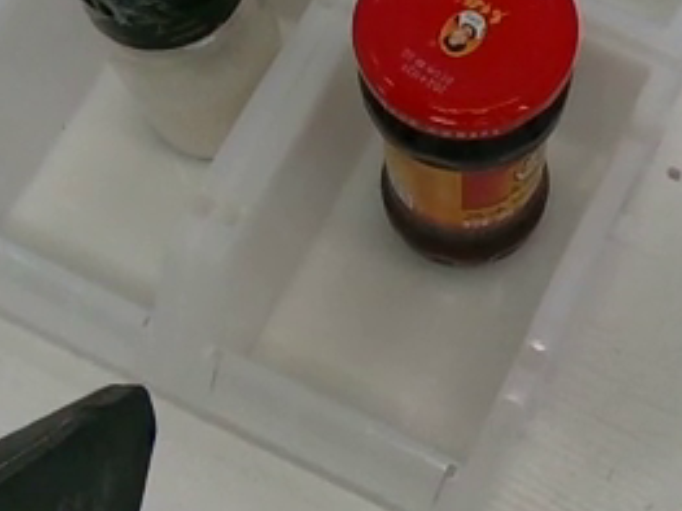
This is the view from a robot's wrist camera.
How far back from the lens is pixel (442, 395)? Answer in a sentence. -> The camera is 40 cm from pixel (442, 395).
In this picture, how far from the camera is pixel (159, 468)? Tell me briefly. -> Depth: 40 cm.
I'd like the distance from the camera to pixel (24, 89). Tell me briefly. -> About 43 cm.
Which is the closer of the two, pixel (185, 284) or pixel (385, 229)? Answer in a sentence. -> Pixel (185, 284) sits closer.
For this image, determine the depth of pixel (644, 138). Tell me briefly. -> Around 34 cm.
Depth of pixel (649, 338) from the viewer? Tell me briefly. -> 40 cm.
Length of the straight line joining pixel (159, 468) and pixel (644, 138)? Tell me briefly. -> Estimated: 22 cm.
